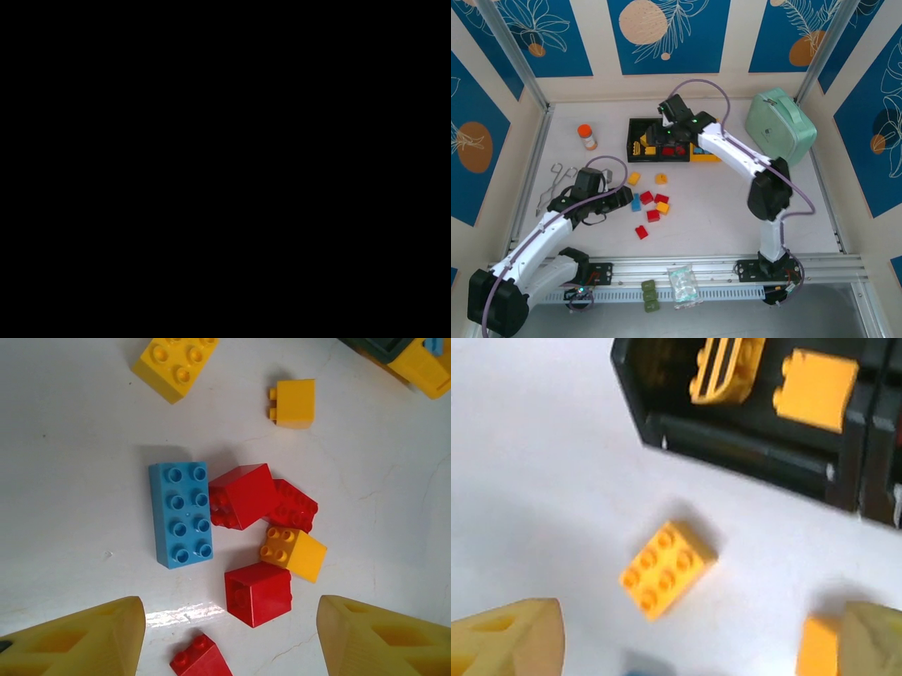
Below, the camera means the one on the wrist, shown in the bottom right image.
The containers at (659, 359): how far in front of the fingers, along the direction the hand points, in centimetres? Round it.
The containers at (659, 359): 19 centimetres.
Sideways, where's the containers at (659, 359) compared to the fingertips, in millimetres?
Should be 21 millimetres to the left.
